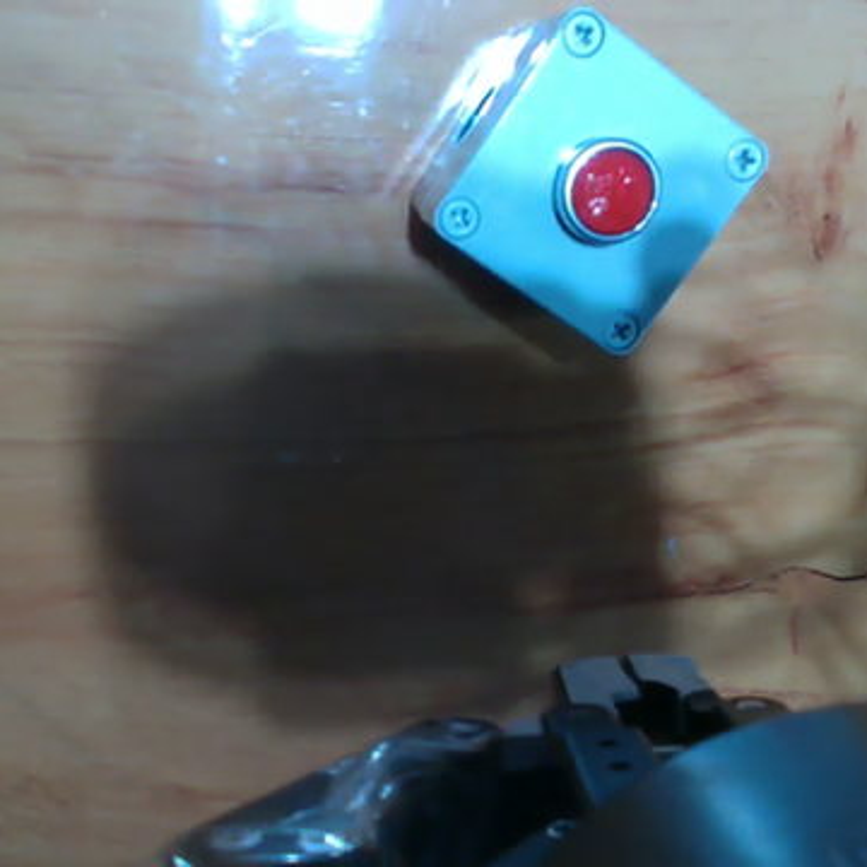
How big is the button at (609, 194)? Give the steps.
Real size ≈ 2.6 cm
Opposite edges: (609, 143), (609, 239)
Apparent size = 239 − 143 = 96 px
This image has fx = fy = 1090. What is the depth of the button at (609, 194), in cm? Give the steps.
Distance = focal length × real size ÷ apparent size = 1090 × 2.6 ÷ 96 = 29.5 cm
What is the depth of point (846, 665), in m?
0.470
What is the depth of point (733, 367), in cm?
42.6
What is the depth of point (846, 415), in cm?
43.8
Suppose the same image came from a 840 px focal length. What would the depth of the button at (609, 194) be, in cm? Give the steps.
Distance = focal length × real size ÷ apparent size = 840 × 2.6 ÷ 96 = 22.8 cm
